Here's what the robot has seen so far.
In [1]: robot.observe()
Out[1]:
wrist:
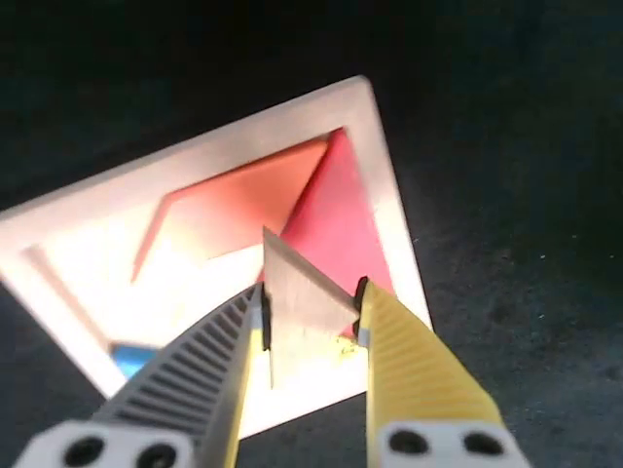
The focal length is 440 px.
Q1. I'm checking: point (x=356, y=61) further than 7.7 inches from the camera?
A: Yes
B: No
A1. B

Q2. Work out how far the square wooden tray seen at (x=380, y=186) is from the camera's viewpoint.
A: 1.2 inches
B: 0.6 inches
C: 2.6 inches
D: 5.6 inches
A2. D

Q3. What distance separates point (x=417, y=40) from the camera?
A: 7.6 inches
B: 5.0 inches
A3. B

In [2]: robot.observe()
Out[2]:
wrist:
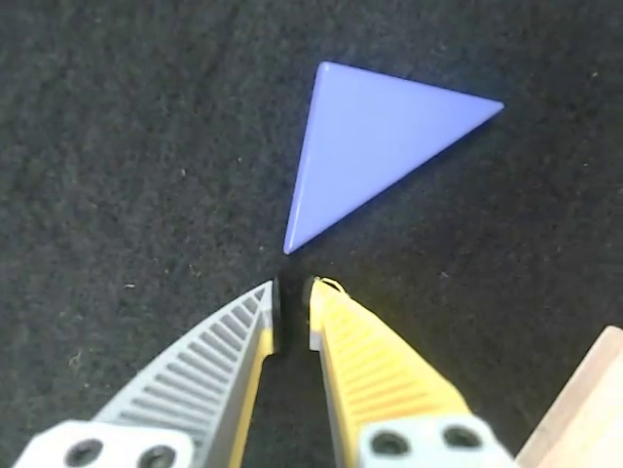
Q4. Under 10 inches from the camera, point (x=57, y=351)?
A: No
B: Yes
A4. B

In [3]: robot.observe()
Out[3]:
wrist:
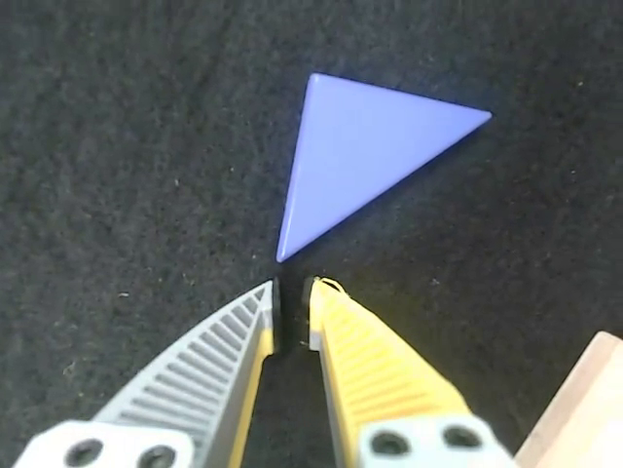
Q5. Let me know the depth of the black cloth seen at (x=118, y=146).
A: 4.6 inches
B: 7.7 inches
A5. A

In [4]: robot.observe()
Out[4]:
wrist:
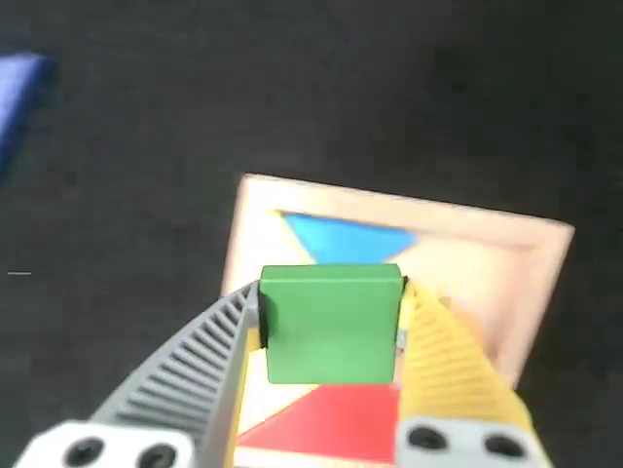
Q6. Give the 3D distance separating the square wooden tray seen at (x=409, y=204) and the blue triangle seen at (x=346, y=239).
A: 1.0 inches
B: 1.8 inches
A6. A

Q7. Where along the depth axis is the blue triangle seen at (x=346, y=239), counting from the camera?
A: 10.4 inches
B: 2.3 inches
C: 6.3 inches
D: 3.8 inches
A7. C

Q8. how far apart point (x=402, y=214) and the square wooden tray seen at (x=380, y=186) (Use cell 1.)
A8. 0.6 inches

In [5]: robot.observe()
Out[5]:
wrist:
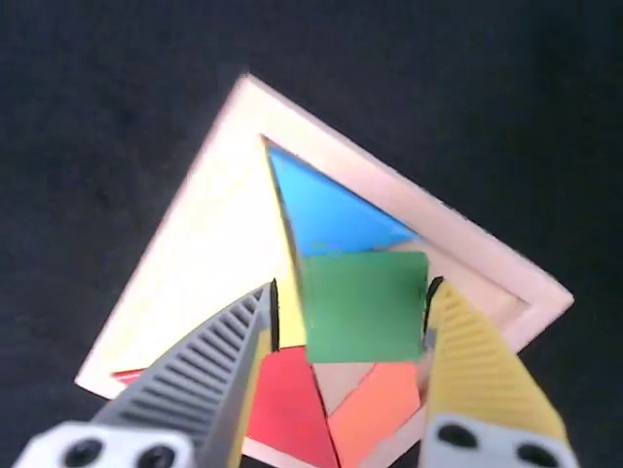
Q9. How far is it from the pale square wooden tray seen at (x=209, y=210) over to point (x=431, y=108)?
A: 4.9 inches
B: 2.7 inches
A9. B

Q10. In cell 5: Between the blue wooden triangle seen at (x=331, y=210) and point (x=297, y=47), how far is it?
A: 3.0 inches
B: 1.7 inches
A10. B

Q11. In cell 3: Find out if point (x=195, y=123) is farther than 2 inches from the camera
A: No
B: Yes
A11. B

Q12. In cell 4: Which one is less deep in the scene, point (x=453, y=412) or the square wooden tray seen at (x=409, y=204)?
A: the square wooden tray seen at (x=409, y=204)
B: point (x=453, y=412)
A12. B

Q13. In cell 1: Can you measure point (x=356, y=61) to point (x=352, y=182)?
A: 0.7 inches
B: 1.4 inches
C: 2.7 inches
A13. B

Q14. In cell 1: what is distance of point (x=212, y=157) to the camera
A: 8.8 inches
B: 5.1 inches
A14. B

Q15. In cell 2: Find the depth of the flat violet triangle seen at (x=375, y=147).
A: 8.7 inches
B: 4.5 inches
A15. B

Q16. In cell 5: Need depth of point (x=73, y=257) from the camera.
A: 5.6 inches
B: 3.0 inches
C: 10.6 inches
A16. A

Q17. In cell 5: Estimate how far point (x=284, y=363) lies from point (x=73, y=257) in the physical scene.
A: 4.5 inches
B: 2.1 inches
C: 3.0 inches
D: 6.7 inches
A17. C

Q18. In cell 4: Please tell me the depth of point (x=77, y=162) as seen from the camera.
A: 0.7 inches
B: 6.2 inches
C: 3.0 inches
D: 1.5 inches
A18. B

